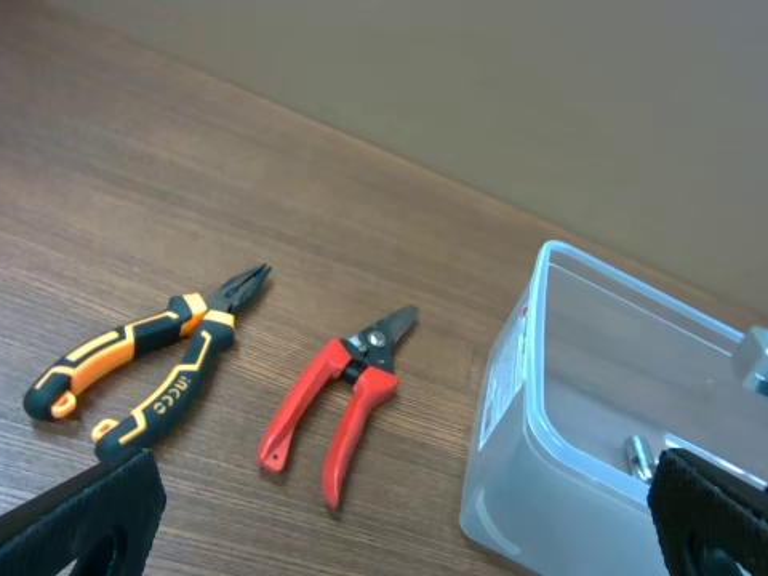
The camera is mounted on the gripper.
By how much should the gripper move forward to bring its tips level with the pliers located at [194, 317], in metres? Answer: 0.180
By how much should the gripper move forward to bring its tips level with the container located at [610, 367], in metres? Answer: 0.236
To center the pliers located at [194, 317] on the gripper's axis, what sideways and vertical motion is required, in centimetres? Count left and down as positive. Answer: 12.0, 6.9
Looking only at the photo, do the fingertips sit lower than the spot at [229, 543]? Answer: no
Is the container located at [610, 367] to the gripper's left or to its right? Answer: right
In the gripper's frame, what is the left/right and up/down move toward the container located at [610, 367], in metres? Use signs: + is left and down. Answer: -0.142, 0.140
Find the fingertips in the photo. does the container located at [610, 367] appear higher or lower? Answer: higher
